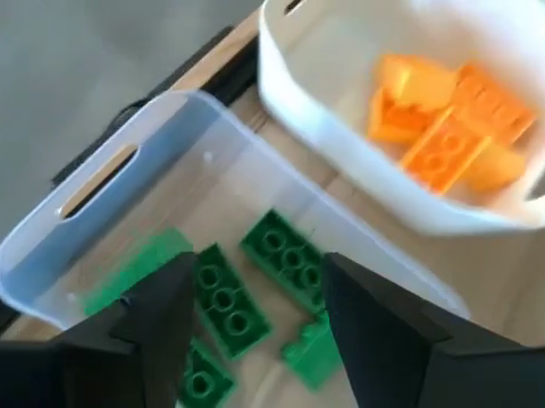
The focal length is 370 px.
Query: Move the end effector until it points at the green block located at (233,317) — how far in each direction, sideways and vertical, in inches? No need to be exact.
Result: 0 inches left and 3 inches down to line up with the green block located at (233,317).
Query: What advance is still needed to bring the fingertips level with the orange block located at (442,153), in inches? No need to be exact.
Result: Estimated 5 inches.
Query: How far is the yellow-orange block located at (417,81) from my fingertips, in inches? No need to be exact.
Result: It measures 7 inches.
Query: Left or right of the claw is the orange block located at (442,153)?
Result: Hmm, right.
Query: Along the approach axis only, how far from the fingertips to the green block located at (233,317), in inches? No need to be exact.
Result: About 3 inches.
